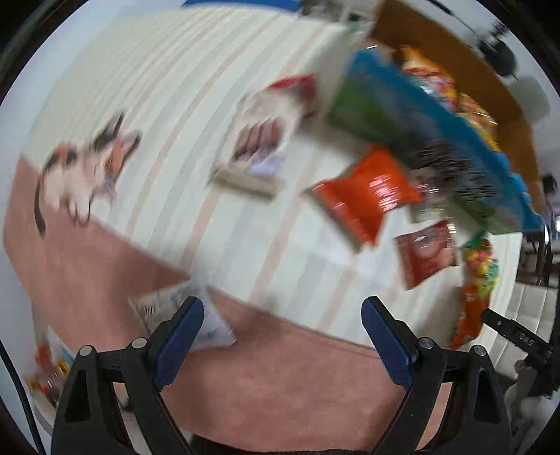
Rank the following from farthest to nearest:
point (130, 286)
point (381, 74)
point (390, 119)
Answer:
point (130, 286) > point (390, 119) > point (381, 74)

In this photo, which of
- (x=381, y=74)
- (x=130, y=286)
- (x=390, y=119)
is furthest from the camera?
(x=130, y=286)

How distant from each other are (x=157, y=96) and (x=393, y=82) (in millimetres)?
274

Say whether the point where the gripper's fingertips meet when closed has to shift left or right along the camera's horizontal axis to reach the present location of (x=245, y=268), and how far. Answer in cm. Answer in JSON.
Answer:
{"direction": "left", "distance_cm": 3.4}

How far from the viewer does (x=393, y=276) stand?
0.207m

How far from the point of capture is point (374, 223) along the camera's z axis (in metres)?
0.188

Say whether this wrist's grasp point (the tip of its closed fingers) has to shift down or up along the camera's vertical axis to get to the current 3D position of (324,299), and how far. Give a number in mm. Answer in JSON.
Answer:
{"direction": "down", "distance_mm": 26}

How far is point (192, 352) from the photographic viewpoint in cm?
19.4

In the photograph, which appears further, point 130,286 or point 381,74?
point 130,286

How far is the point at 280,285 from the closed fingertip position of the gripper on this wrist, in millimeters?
72

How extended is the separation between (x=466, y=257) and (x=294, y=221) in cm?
24.4

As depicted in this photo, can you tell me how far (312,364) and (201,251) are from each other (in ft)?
0.539

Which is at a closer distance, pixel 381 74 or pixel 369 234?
pixel 381 74

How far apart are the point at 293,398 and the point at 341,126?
1.028 feet

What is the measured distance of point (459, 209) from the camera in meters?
0.215

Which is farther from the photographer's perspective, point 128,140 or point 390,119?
point 128,140

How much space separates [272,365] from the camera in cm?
19.7

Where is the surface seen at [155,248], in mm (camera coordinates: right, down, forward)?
(-131, 11, 197)

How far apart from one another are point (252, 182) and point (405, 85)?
16.2 cm

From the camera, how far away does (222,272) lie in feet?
0.655

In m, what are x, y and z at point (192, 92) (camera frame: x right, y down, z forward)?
(-0.112, -0.182, 0.206)

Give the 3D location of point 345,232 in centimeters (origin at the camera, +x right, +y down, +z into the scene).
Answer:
(6.3, -0.5, 20.6)

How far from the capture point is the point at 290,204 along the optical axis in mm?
205

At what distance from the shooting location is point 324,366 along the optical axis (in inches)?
7.86

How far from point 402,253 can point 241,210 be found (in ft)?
0.574

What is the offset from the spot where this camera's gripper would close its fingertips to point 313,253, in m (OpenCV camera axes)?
(0.031, -0.019, 0.074)

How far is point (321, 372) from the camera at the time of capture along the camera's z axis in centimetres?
19.9
